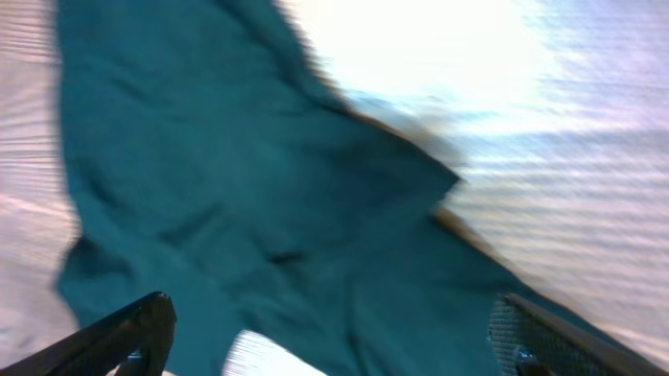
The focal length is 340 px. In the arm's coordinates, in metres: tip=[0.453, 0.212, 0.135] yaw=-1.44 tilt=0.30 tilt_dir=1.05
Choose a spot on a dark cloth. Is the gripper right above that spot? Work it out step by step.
Dark cloth: pixel (256, 202)
Where the gripper would land: (383, 189)
Error right in the image: about -0.093 m
Error up in the image: about -0.016 m
Image right, in the arm's axes = (cos(yaw), sin(yaw)) = (cos(-1.44), sin(-1.44)) = (0.130, -0.991)
Image up, in the arm's axes = (-sin(yaw), cos(yaw)) = (0.991, 0.130)
Move = error right * image right + error up * image up = -0.093 * (0.130, -0.991) + (-0.016) * (0.991, 0.130) = (-0.028, 0.090) m
Goal = tip + move = (0.453, 0.212) + (-0.028, 0.090) = (0.425, 0.302) m
Length of the move = sqrt((-0.028)^2 + 0.090^2) = 0.094 m
Lined up (within 0.02 m)? 0.094 >= 0.02, so no
